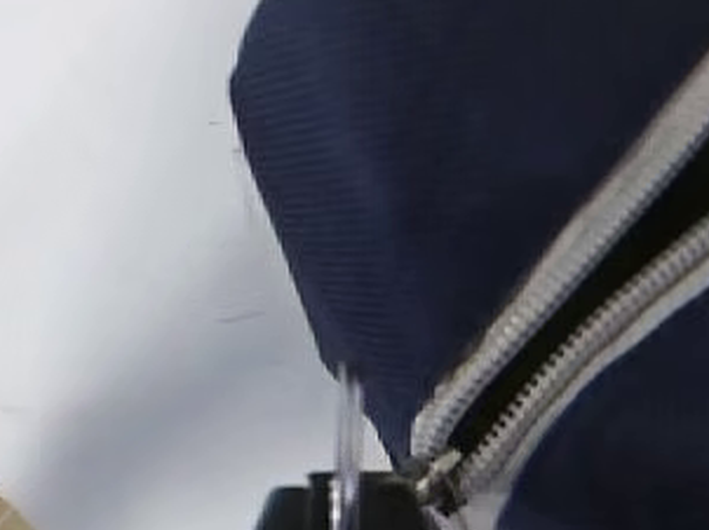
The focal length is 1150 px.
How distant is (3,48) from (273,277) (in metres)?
0.155

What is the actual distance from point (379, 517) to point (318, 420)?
27.1 cm

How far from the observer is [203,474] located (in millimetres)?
382

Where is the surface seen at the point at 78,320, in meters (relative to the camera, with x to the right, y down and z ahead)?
(-0.099, 0.020, 0.412)

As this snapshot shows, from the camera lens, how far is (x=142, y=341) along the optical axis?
40.2cm

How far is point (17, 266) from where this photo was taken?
16.78 inches

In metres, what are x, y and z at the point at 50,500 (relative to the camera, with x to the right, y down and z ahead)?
(-0.106, 0.082, 0.396)

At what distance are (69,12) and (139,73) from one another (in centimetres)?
4.4

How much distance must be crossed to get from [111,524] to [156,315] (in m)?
0.073

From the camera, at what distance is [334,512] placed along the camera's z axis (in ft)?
0.352

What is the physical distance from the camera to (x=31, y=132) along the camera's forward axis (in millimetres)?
441

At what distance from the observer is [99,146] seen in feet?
1.407

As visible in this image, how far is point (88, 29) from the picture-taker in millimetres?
445

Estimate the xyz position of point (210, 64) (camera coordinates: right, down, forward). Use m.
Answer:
(-0.053, -0.073, 0.423)

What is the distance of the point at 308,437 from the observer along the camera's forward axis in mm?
374

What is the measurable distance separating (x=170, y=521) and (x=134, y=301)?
0.079 meters

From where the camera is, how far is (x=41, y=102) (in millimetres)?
443
